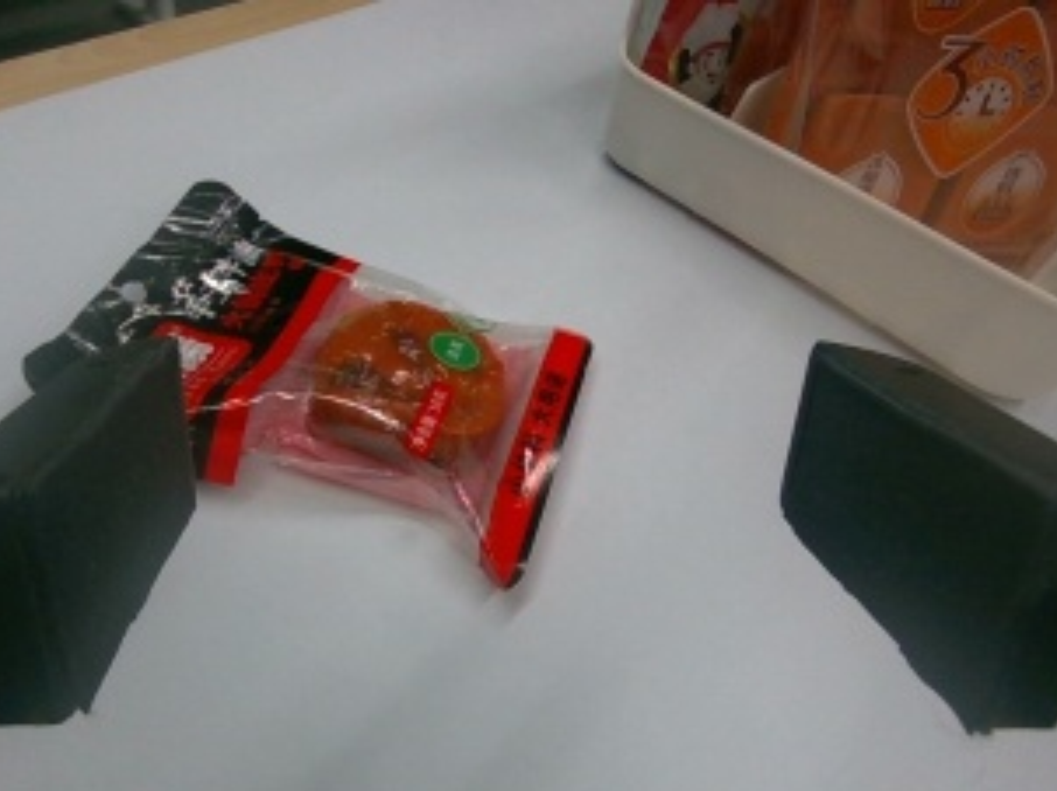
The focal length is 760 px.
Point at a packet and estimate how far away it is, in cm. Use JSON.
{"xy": [400, 397], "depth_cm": 22.4}
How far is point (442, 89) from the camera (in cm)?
39.2
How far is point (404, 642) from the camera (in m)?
0.20
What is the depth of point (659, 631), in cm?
21.1
